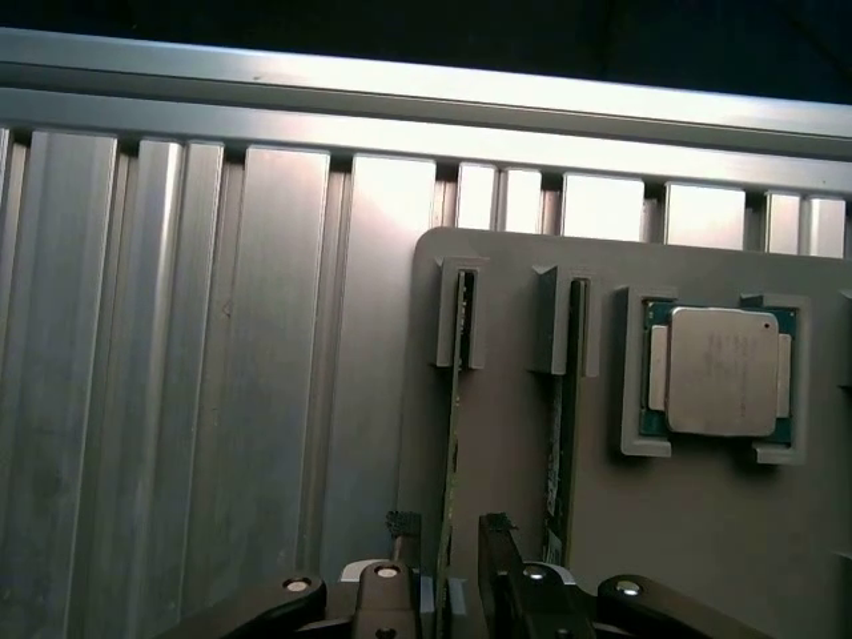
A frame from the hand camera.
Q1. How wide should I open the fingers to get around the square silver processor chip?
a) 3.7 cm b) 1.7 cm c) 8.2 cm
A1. a

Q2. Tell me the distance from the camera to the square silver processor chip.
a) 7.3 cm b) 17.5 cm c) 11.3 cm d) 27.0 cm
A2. b

